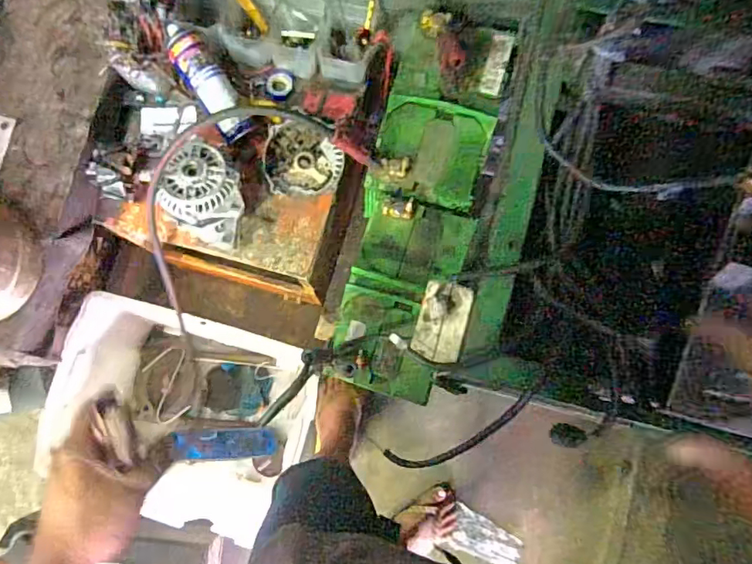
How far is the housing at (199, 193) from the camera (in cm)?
90.5
